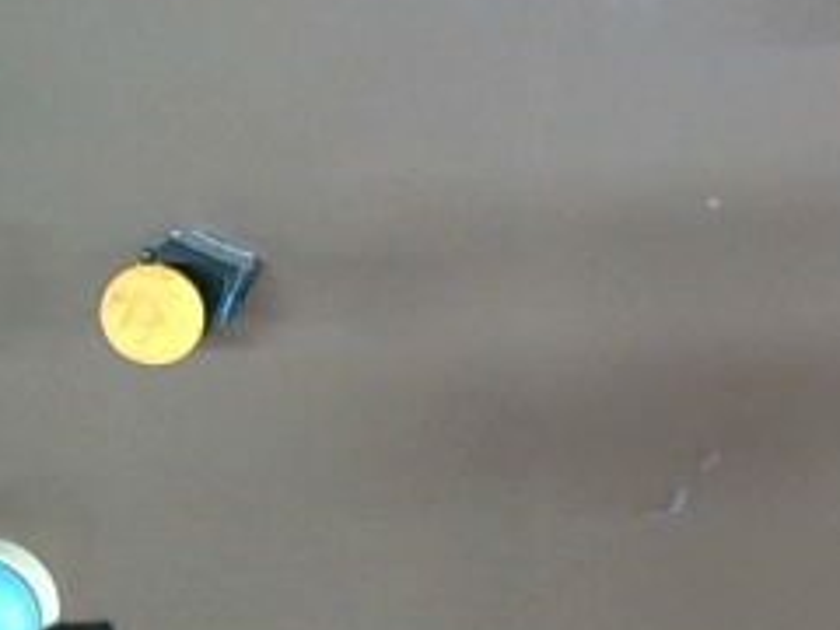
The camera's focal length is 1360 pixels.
- Is the yellow button at x=148, y=309 narrow enough for the jaws at an opening of 2.1 centimeters? Yes or no?
= No
- Does the yellow button at x=148, y=309 need to be pushed right or left to be horizontally centred in the photo?
= right
